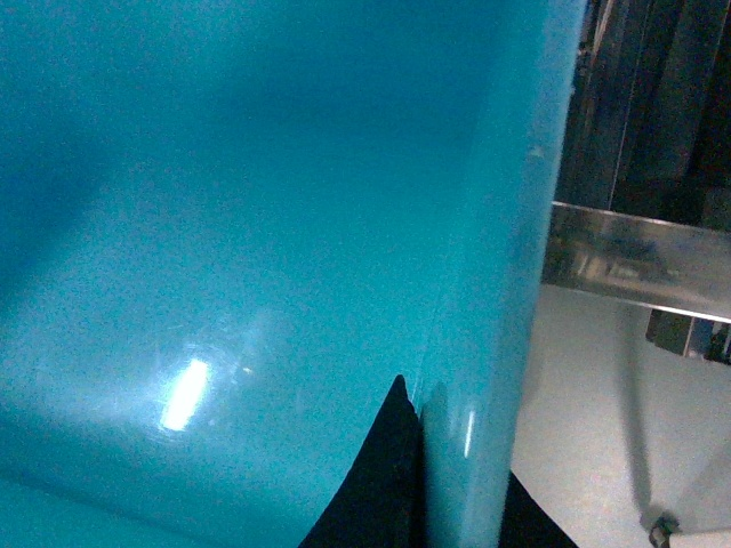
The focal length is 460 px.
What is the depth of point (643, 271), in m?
0.204
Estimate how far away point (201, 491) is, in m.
0.169
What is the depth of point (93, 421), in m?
0.178
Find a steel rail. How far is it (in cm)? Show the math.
Position in the image: (641, 264)
Endpoints: (634, 301), (650, 219)
Span in pixels = √((650 − 634)² + (301 − 219)²) = 84 px
Actual span ≈ 3.7 cm
Depth = focal length × actual span / span in pixels = 460 × 3.7 / 84 = 20.3 cm
